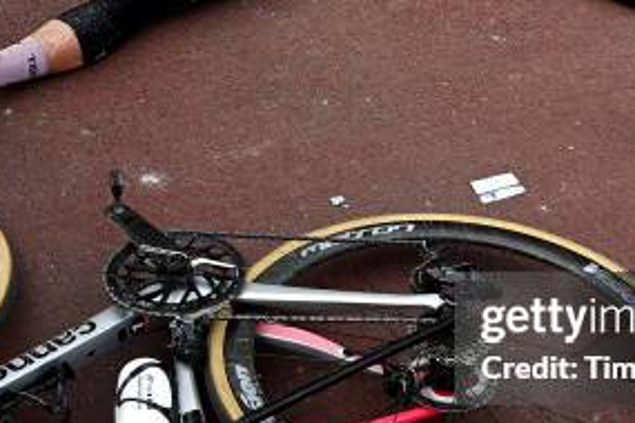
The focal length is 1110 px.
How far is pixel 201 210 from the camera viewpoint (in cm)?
358

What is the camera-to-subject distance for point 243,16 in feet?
14.8

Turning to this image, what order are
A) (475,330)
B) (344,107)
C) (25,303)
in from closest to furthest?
1. (475,330)
2. (25,303)
3. (344,107)

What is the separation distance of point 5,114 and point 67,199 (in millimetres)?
559

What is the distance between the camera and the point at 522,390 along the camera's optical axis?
2.70 m

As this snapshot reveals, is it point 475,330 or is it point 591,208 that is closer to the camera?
point 475,330

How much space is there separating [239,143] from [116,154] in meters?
0.42

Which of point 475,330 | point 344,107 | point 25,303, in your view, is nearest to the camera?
point 475,330

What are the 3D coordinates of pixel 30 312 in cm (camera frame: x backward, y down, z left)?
(-323, 29, 83)

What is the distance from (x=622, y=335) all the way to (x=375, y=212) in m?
1.07

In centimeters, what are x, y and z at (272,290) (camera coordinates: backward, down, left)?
(-274, 20, 11)

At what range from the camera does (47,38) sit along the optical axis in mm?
4063

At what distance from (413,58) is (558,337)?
6.01 feet

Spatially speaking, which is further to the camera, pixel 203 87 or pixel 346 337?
pixel 203 87

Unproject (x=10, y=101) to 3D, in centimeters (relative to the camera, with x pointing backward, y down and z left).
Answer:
(-405, -40, 112)

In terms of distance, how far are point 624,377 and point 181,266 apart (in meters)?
1.12

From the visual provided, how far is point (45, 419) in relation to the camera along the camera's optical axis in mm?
2901

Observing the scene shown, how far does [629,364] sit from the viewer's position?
273 cm

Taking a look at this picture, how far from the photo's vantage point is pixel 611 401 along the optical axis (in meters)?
2.85

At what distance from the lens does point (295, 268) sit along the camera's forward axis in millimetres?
2960

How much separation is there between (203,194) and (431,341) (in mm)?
1258

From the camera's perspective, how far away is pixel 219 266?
2.71 meters

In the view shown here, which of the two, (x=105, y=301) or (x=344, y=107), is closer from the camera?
(x=105, y=301)
